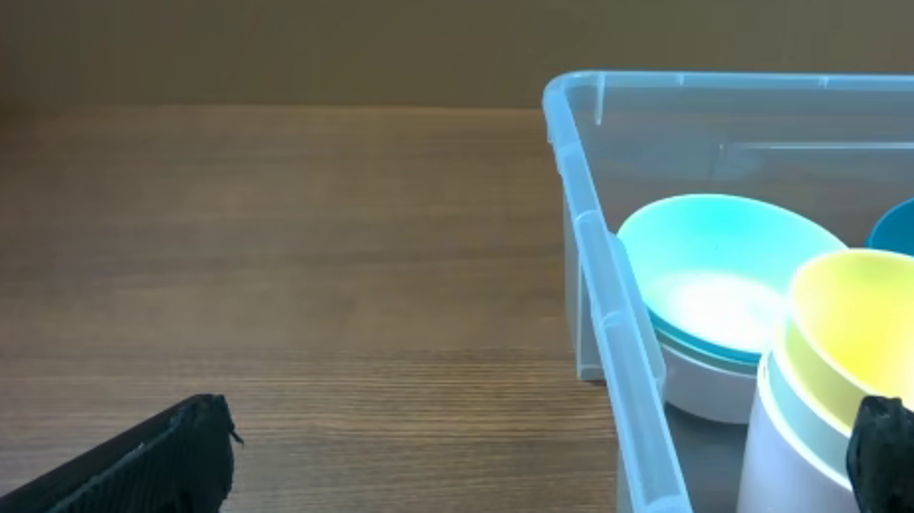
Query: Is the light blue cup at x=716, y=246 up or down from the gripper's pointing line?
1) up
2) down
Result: 2)
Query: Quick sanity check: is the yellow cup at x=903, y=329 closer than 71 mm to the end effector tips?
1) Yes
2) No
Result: 2)
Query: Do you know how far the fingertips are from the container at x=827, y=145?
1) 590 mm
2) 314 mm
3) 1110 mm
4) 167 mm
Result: 2)
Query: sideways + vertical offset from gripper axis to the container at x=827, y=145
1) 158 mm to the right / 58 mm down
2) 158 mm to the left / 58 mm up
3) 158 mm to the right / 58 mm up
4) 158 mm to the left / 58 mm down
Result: 1)
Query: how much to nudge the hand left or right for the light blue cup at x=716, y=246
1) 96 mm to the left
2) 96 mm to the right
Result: 2)
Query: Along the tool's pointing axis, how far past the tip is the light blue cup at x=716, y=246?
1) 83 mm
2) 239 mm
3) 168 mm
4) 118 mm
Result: 2)
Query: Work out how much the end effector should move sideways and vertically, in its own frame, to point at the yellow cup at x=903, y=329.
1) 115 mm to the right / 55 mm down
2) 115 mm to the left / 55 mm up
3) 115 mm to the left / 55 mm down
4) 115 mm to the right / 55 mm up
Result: 1)
